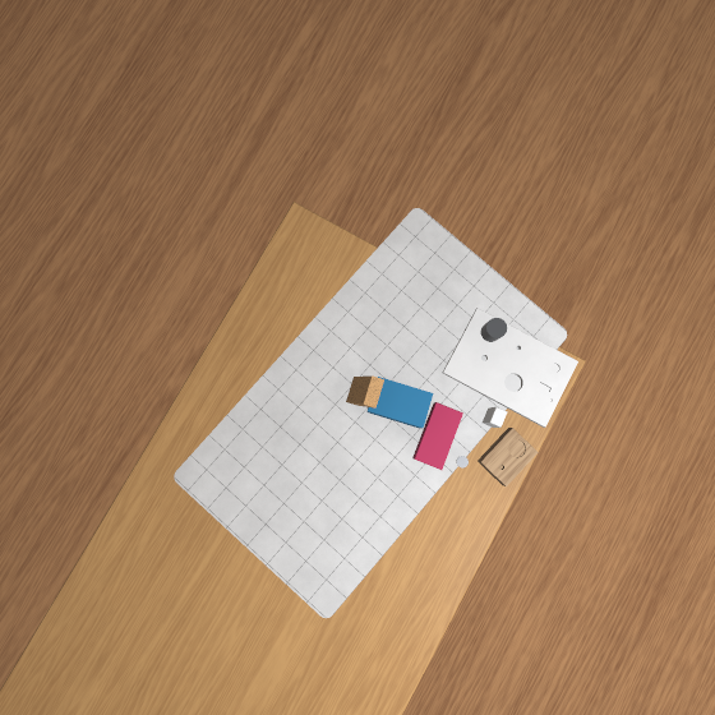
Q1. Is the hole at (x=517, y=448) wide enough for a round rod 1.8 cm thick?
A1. yes

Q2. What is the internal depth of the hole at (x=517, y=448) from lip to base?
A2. 0.4 cm

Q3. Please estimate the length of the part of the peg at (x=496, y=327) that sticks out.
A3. 4.2 cm

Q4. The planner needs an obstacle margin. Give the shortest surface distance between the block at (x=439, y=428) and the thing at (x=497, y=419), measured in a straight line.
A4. 3.8 cm

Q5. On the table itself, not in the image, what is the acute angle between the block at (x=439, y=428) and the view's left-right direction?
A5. 68 degrees

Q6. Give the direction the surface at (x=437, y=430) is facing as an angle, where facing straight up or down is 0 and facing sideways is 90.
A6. 0 degrees

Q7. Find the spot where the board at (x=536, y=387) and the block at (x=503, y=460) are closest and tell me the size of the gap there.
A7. 2.7 cm

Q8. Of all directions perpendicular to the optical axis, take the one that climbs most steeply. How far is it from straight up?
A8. 83 degrees

